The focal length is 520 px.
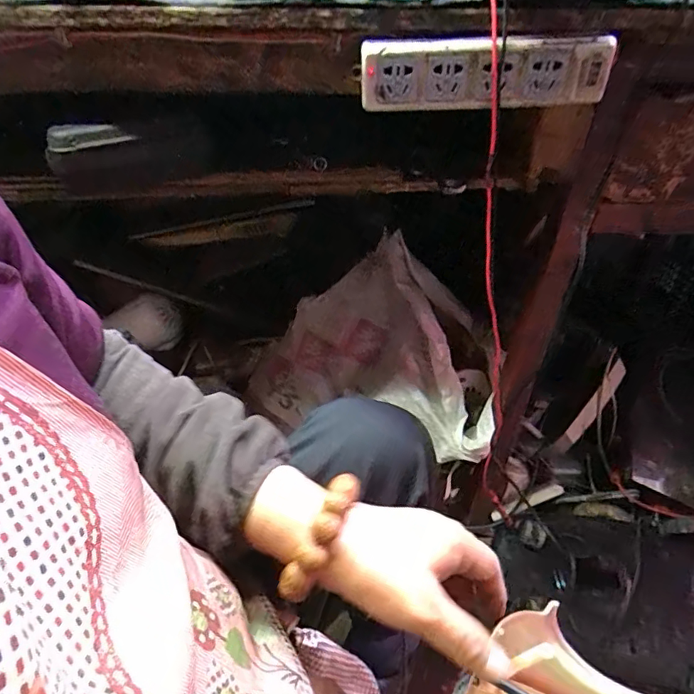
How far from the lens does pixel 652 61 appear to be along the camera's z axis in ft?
1.451

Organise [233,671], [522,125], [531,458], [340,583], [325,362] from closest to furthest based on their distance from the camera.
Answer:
[233,671]
[340,583]
[522,125]
[325,362]
[531,458]

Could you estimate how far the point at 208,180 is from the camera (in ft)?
1.850

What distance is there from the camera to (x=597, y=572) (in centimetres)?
73.8

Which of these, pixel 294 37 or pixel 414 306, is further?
pixel 414 306

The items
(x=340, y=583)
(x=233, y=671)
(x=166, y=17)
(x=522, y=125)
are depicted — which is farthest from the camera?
(x=522, y=125)

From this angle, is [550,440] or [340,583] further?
[550,440]

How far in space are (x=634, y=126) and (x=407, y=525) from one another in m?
0.428

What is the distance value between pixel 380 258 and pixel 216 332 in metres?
0.458

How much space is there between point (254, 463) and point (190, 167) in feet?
1.150

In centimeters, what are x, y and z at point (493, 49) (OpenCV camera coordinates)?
(11.4, -23.2, 40.4)

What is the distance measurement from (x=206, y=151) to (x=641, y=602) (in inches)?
34.37

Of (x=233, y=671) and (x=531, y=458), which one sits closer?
(x=233, y=671)

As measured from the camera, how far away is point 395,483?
43.6cm

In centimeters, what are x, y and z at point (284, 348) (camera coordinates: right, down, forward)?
(-10.8, 0.2, 89.8)

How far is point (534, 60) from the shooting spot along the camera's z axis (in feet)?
1.331

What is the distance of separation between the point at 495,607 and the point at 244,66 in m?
0.487

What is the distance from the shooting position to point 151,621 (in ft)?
0.705

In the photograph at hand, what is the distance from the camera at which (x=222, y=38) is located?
438mm

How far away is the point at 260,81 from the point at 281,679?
0.469 metres

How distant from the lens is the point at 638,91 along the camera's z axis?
46.6cm

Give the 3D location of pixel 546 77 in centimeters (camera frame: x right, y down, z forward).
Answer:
(16.2, -21.9, 42.0)

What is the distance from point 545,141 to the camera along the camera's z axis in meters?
0.504
